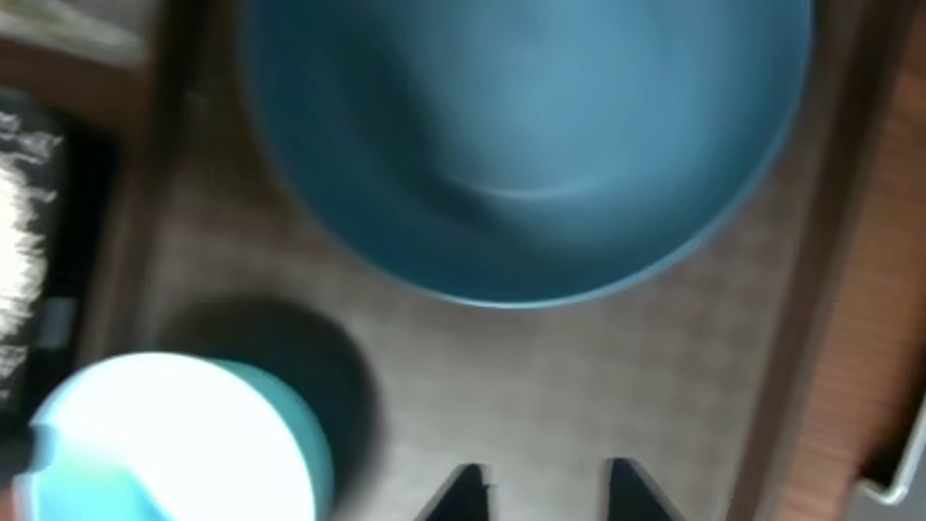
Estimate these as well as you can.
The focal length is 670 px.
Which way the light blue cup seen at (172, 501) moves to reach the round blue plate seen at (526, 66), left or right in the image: right.
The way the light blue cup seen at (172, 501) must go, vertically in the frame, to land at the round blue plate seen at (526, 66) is up.
